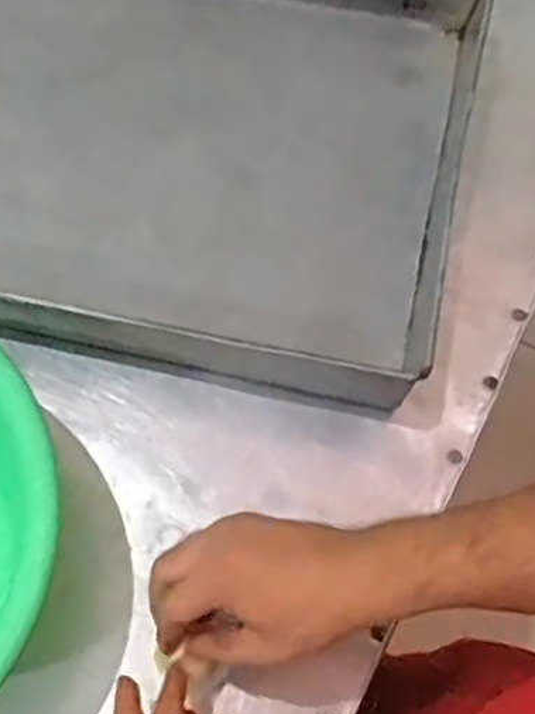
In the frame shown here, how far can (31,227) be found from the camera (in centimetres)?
64.2

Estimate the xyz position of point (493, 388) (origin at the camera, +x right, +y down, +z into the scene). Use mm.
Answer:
(161, 28, 631)

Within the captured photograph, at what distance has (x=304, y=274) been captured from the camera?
66.0 cm

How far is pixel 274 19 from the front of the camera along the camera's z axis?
2.489 ft

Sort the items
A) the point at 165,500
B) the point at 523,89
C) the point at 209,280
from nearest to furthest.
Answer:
the point at 165,500 < the point at 209,280 < the point at 523,89

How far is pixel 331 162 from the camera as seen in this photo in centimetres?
72.4

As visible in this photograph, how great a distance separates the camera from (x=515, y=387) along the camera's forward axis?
1.584 metres

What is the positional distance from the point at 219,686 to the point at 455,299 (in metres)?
0.339

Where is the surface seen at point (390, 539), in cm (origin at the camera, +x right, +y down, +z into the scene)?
(6.4, 9.7, 43.1)

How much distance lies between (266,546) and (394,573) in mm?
66

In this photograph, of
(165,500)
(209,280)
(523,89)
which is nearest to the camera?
(165,500)

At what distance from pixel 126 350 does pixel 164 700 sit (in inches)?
10.22

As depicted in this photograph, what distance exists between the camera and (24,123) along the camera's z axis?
2.195ft

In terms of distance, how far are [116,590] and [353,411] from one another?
0.213 m

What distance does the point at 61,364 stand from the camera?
59.7 centimetres

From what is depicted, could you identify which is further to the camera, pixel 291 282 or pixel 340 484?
pixel 291 282

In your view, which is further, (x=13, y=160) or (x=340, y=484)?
(x=13, y=160)

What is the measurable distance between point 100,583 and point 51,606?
37mm

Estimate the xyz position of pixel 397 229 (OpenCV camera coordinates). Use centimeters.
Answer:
(9.6, -9.2, 68.4)

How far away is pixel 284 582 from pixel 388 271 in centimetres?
31.7

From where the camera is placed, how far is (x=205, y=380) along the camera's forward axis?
603mm

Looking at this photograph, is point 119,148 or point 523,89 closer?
point 119,148

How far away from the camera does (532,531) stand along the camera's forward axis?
0.431 m
